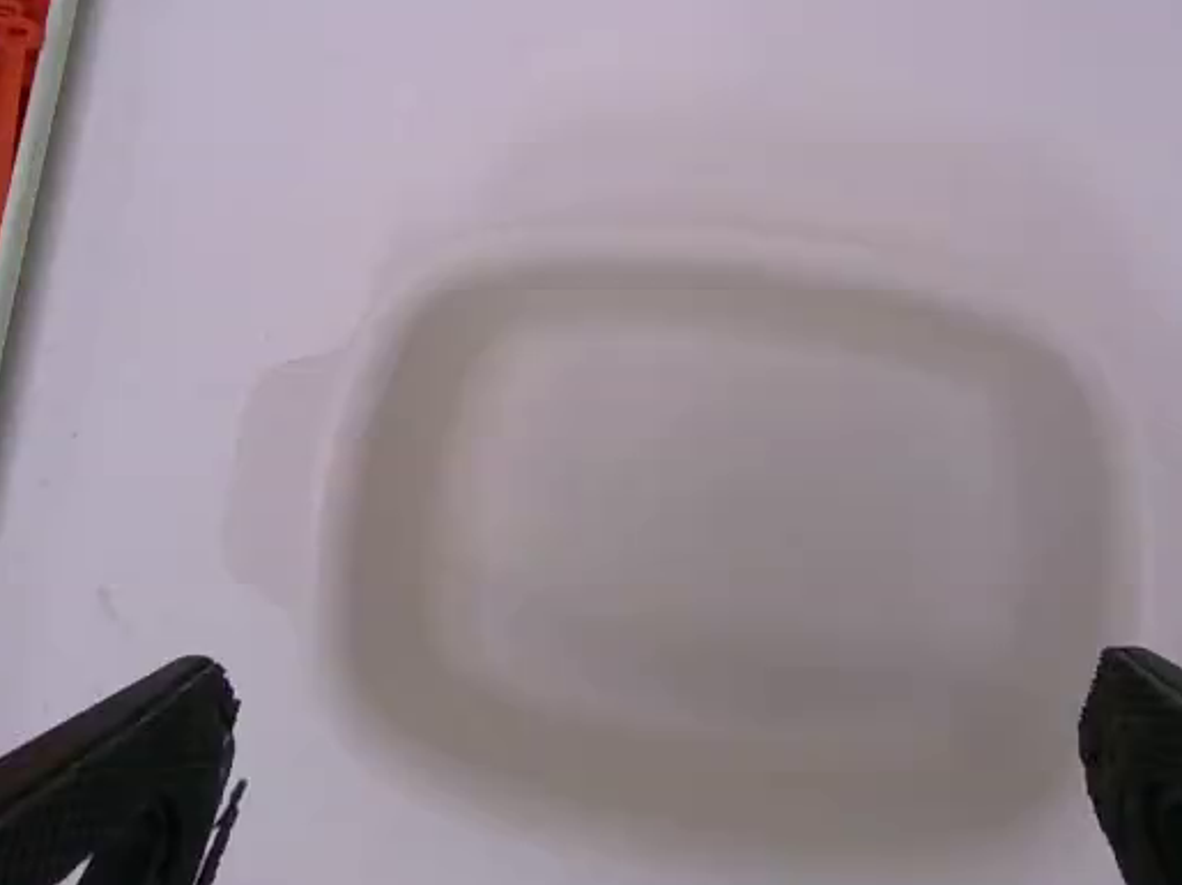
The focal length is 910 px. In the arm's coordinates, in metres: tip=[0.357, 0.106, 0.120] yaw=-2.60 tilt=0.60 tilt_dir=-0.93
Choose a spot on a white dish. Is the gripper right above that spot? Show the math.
White dish: at (725, 504)
Where the gripper would land: (705, 582)
Error right in the image ≈ 0.006 m
Error up in the image ≈ 0.021 m
Image right, in the arm's axes = (cos(yaw), sin(yaw)) = (cos(-2.60), sin(-2.60)) = (-0.857, -0.516)
Image up, in the arm's axes = (-sin(yaw), cos(yaw)) = (0.516, -0.857)
Move = error right × image right + error up × image up = 0.006 × (-0.857, -0.516) + 0.021 × (0.516, -0.857) = (0.006, -0.021) m
Target = tip + move = (0.357, 0.106) + (0.006, -0.021) = (0.363, 0.085) m
Distance to move = √(0.006² + (-0.021)²) = 0.022 m
Lined up (within 0.02 m)? 0.022 ≥ 0.02, so no
